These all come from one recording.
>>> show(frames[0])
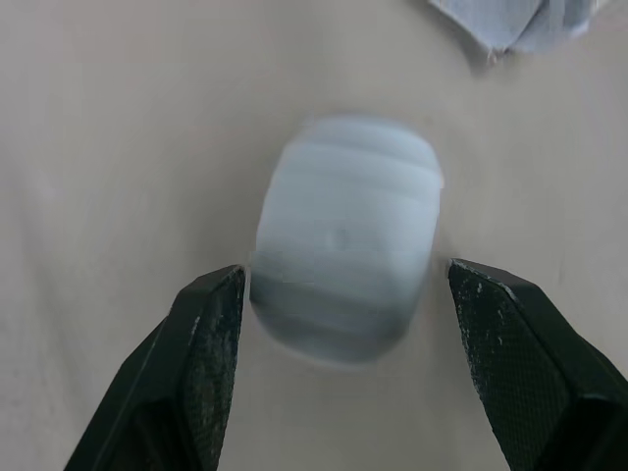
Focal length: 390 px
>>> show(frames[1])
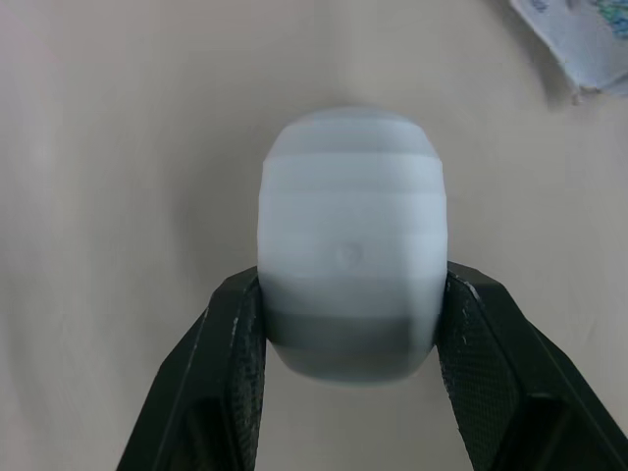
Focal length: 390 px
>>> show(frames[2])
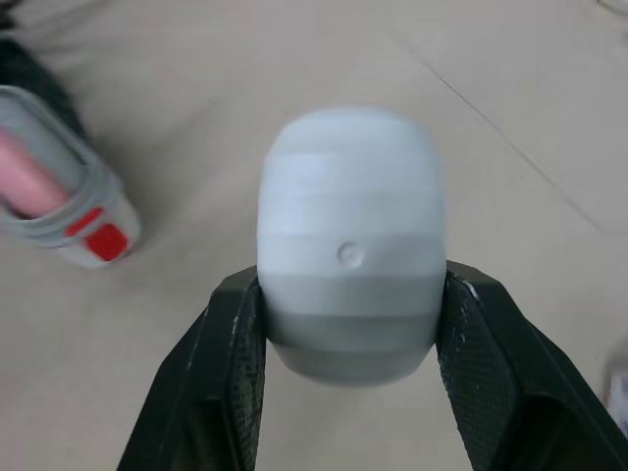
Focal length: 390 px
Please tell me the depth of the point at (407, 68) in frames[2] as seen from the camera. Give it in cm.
It's roughly 32.5 cm from the lens.
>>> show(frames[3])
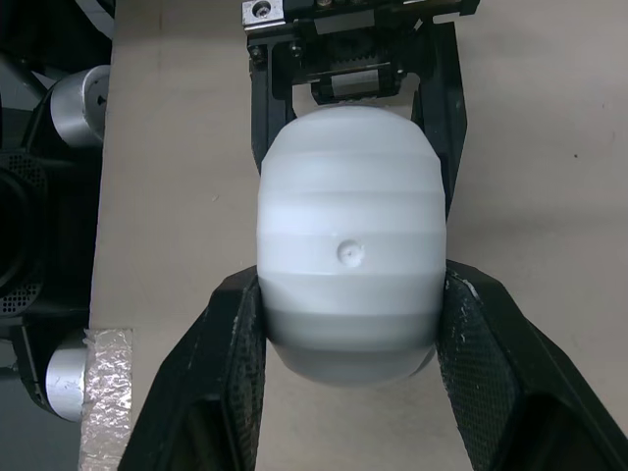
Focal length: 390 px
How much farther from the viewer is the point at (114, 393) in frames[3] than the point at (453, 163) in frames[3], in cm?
That's about 7.7 cm.
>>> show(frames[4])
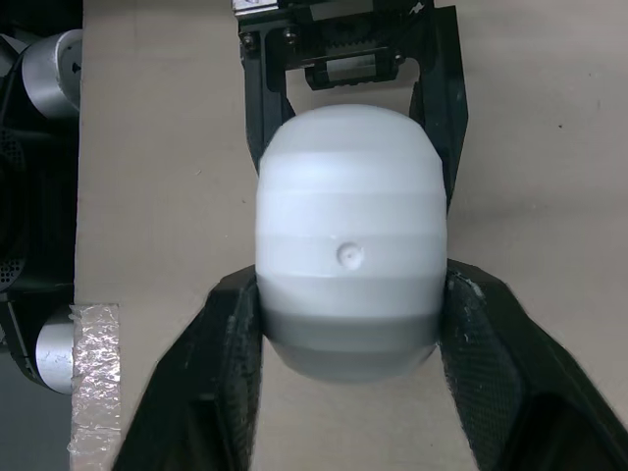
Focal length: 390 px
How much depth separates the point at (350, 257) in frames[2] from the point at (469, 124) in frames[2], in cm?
Looks like 23.0 cm.
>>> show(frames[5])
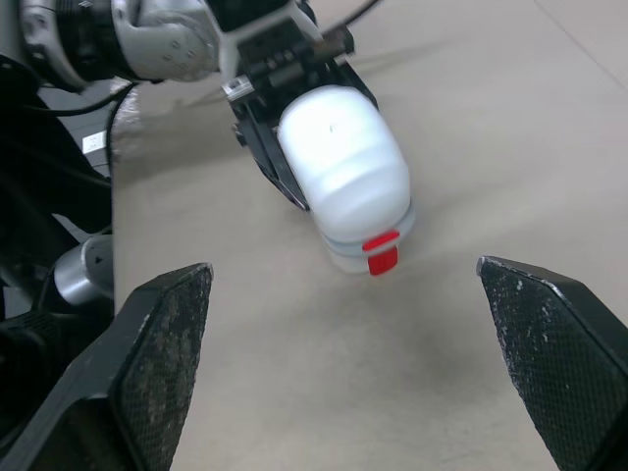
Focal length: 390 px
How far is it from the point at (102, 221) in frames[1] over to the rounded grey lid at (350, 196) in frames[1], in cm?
It's about 9.0 cm.
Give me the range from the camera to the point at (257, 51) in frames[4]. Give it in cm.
The point at (257, 51) in frames[4] sits about 12.5 cm away.
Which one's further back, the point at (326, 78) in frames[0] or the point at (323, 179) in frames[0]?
The point at (326, 78) in frames[0] is the farther one.
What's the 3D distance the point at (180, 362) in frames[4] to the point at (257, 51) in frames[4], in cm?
I'd say 10.1 cm.
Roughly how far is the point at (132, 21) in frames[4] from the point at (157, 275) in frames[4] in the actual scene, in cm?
Around 14.2 cm, point to point.
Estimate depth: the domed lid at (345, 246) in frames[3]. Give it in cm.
Approximately 7.9 cm.
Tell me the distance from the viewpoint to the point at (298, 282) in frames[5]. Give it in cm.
Looks like 23.4 cm.
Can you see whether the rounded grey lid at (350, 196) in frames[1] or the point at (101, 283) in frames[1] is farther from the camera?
the point at (101, 283) in frames[1]
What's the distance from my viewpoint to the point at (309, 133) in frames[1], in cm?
Depth: 8.5 cm.
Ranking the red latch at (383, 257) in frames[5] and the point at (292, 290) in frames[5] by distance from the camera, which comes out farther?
I'd go with the point at (292, 290) in frames[5].
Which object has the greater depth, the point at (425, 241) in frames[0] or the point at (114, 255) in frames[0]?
Looks like the point at (114, 255) in frames[0].
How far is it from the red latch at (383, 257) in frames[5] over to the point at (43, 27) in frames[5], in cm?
Estimated: 25.4 cm.
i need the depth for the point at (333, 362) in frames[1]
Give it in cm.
It's 8.2 cm away.
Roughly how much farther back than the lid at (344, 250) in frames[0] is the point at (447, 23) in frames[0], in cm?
The gap is 3.1 cm.
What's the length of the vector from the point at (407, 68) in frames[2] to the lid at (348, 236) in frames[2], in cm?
My estimate is 29.4 cm.
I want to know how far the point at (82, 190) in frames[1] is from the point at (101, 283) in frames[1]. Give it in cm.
I'd say 3.1 cm.
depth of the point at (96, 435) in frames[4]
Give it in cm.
19.4 cm from the camera.
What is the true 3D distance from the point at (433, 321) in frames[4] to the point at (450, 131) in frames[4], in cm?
I'd say 5.7 cm.
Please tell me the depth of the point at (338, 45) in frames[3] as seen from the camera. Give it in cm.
Its depth is about 13.6 cm.
